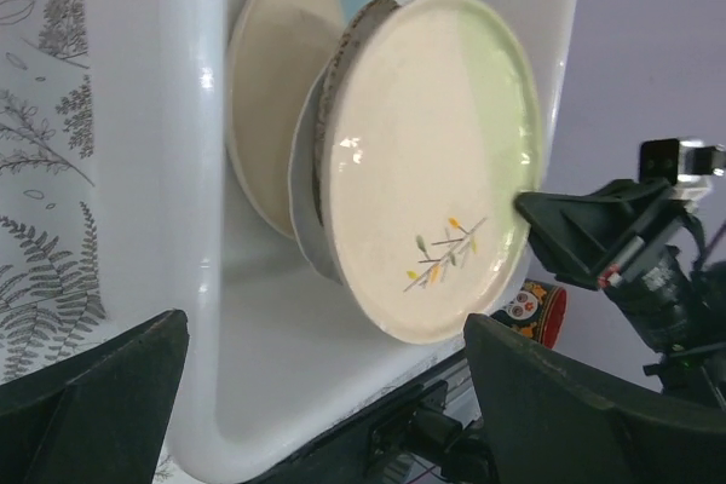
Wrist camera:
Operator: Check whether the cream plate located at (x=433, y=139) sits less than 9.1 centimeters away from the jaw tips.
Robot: No
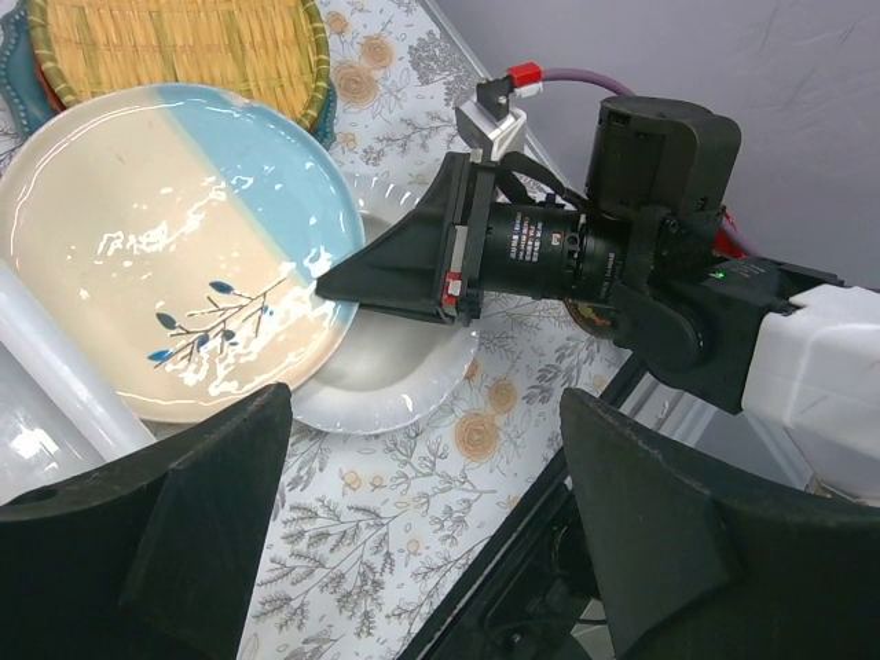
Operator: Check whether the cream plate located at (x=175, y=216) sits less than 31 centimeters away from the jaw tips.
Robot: Yes
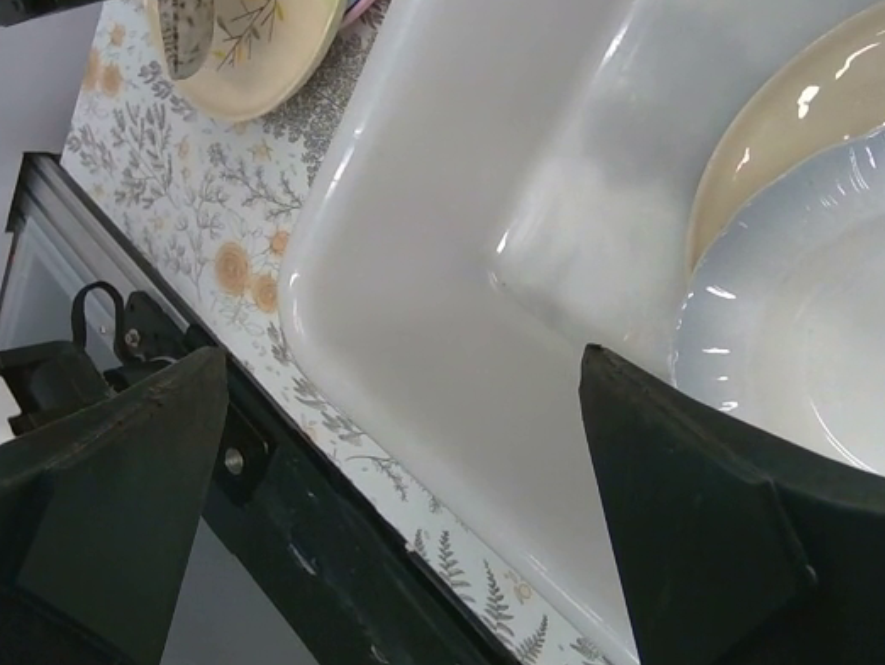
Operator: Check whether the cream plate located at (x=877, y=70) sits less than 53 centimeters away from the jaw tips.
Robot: Yes
